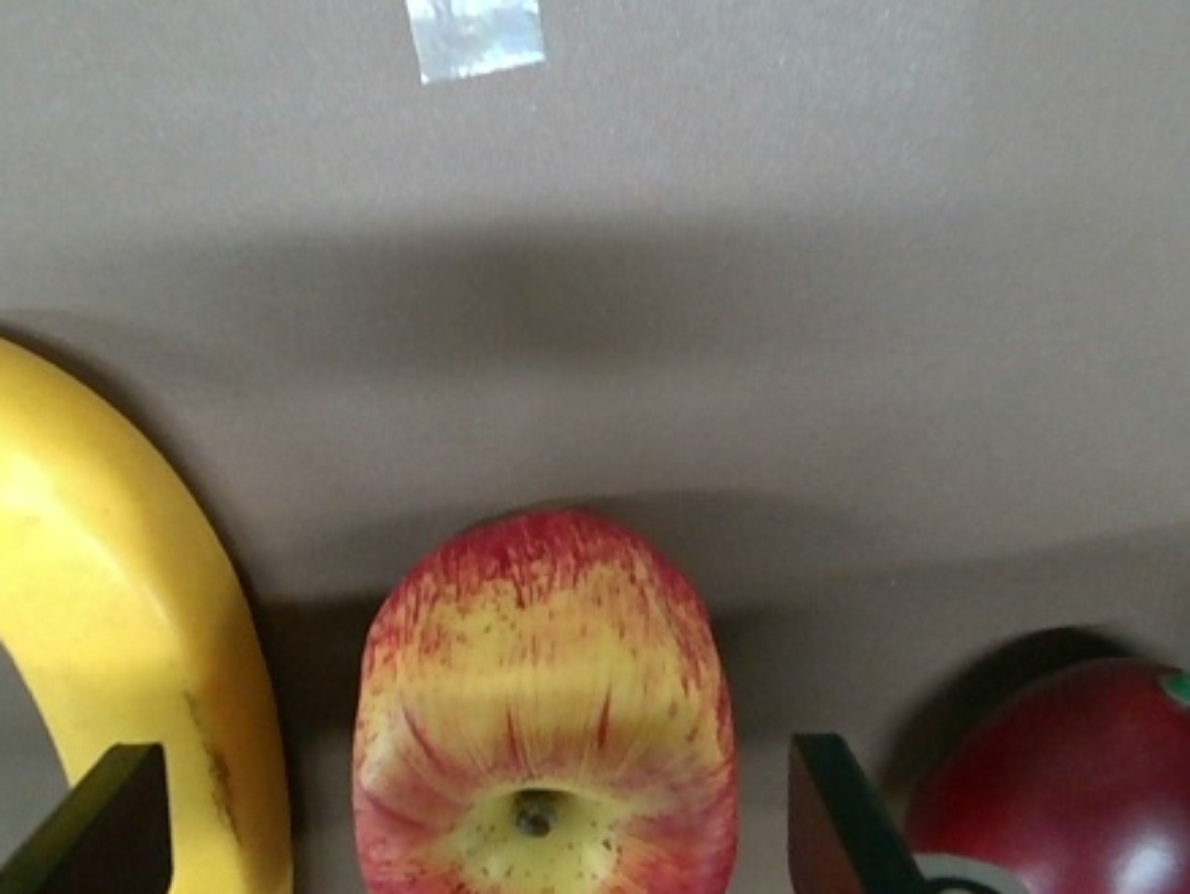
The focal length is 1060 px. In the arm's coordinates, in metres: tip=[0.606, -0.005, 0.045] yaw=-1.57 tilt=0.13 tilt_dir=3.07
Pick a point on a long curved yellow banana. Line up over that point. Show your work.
Long curved yellow banana: at (42, 571)
Where the gripper would land: (485, 763)
Gap right in the image ≈ -0.076 m
Gap up in the image ≈ 0.026 m
Image right, in the arm's axes = (cos(yaw), sin(yaw)) = (cos(-1.57), sin(-1.57)) = (0.001, -1.000)
Image up, in the arm's axes = (-sin(yaw), cos(yaw)) = (1.000, 0.001)
Move = gap right × image right + gap up × image up = -0.076 × (0.001, -1.000) + 0.026 × (1.000, 0.001) = (0.026, 0.076) m
Goal = tip + move = (0.606, -0.005) + (0.026, 0.076) = (0.632, 0.071) m
Distance to move = √(0.026² + 0.076²) = 0.080 m
Already lined up (within 0.02 m)? 0.080 ≥ 0.02, so no
